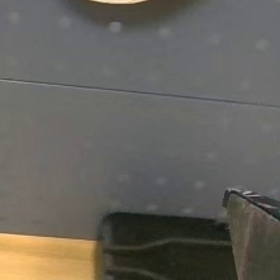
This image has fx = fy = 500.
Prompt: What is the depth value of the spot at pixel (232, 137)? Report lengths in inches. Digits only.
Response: 12.0

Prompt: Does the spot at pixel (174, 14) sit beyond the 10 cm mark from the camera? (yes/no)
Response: Yes

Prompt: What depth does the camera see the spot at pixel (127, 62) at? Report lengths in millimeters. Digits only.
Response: 263

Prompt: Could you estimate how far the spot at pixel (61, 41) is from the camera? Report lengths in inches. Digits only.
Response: 9.8

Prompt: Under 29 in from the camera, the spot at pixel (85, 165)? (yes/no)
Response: Yes

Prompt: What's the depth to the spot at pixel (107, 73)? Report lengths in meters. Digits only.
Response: 0.265

